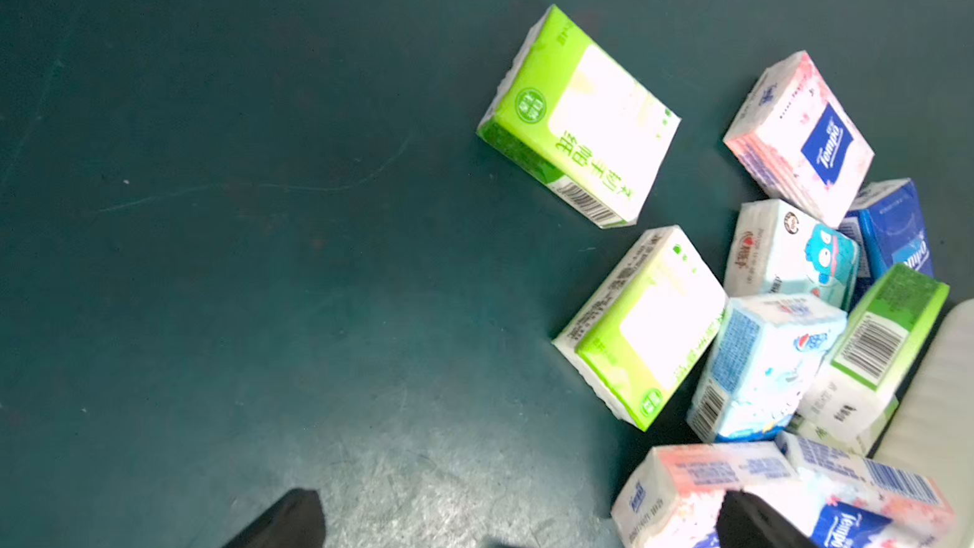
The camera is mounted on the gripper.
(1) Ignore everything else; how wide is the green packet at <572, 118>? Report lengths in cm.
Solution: 7.2 cm.
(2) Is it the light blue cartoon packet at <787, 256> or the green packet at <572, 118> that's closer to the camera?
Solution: The green packet.
